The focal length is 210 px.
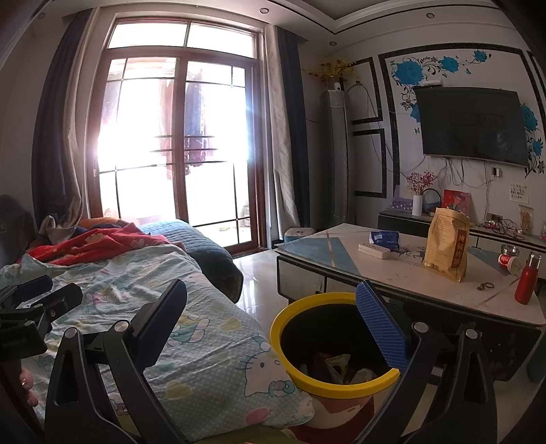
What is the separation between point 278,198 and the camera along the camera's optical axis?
211.6 cm

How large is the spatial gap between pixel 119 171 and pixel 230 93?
136.9 cm

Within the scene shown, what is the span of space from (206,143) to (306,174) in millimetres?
1122

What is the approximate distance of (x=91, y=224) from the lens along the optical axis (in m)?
1.07

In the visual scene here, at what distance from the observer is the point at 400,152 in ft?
6.20

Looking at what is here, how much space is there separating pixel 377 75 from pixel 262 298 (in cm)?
271.2

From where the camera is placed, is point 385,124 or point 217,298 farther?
point 385,124

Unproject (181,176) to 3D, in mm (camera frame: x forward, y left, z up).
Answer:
(1729, 808, 428)

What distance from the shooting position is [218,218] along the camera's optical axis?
6.898 feet

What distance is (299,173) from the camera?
83.94 inches

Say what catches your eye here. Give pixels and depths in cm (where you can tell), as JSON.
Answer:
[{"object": "small tin", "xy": [512, 264]}, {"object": "yellow-rimmed bin", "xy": [297, 362]}, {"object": "blue packet", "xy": [386, 237], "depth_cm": 93.7}, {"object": "red bottle", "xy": [527, 280]}, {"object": "yellow-brown paper bag", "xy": [447, 249], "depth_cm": 55.8}, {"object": "low table", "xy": [341, 260], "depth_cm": 86.6}]

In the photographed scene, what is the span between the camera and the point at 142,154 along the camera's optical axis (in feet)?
4.97

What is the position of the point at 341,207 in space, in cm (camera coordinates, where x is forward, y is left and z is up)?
(230.6, -80.7, 19.4)

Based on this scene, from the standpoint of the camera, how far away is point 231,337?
0.27 m

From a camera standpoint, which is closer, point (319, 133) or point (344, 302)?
point (344, 302)

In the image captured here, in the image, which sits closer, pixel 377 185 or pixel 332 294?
pixel 332 294

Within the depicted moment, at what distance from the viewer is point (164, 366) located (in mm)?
192

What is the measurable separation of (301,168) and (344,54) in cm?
186.2
